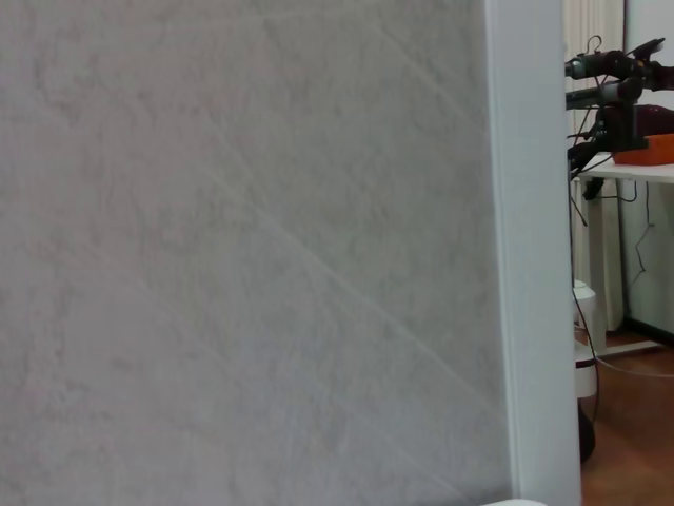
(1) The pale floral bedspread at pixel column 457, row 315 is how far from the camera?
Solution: There isn't a pale floral bedspread in this view.
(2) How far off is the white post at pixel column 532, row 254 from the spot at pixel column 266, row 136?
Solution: 22.6 centimetres
